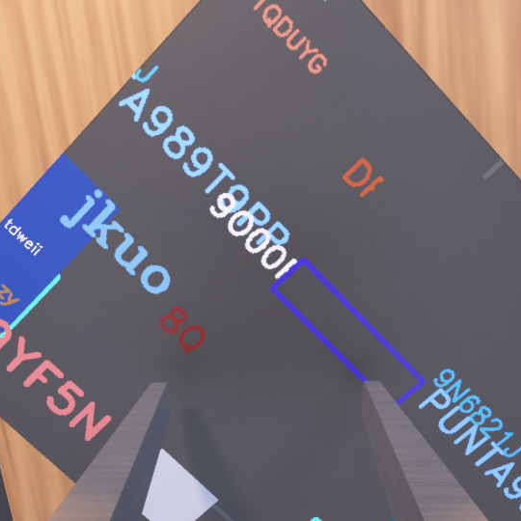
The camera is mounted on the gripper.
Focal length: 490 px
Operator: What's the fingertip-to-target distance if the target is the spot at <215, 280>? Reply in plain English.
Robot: Distance from the claw tips to the spot at <215, 280> is estimated at 0.043 meters.
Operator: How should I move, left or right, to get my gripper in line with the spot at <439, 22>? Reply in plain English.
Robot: To grasp the spot at <439, 22>, the jaws have to slide right.
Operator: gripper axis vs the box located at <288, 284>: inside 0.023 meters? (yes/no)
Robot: no
